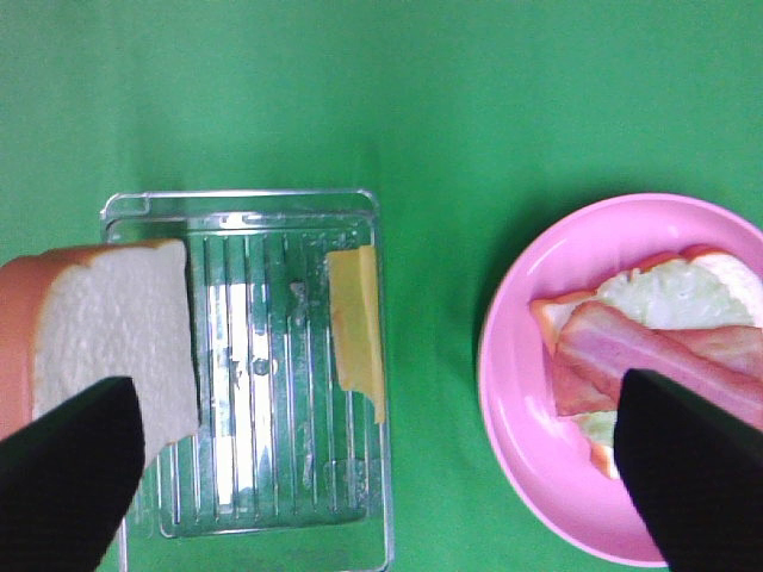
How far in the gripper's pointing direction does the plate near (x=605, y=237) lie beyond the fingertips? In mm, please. 226 millimetres.
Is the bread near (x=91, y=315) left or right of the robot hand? Left.
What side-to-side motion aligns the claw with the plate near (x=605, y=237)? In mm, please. Right: 136 millimetres.
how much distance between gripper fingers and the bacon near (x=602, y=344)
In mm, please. 238 millimetres.
